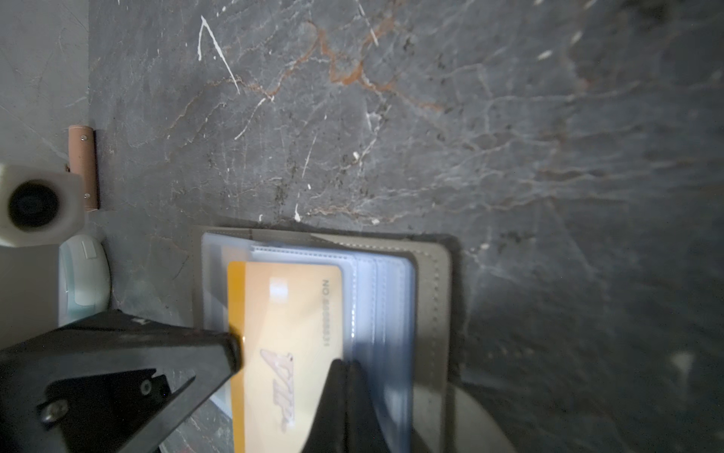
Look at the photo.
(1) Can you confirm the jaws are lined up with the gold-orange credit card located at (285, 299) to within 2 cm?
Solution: No
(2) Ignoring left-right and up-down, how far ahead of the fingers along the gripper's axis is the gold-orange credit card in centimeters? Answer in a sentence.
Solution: Looking down the gripper's axis, the fingertips are behind the gold-orange credit card by 1.9 cm.
